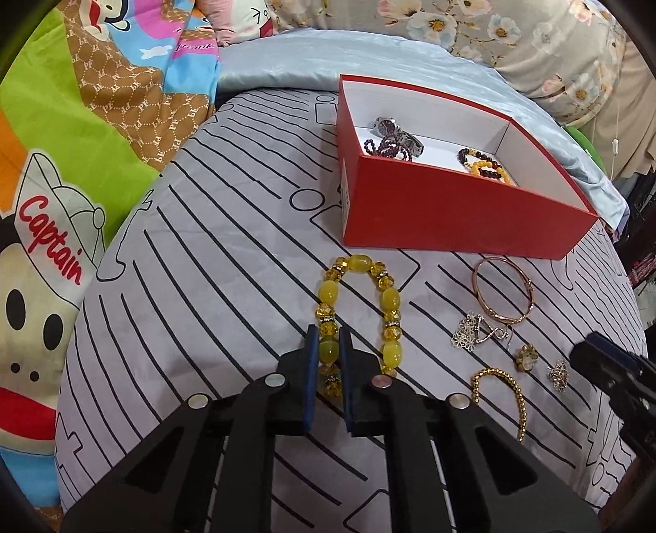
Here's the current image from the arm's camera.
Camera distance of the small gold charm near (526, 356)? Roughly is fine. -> About 0.12 m.
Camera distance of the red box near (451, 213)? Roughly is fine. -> About 0.13 m.
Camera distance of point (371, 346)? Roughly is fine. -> About 0.13 m.
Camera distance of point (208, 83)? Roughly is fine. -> About 0.28 m.
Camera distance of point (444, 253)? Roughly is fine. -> About 0.16 m.
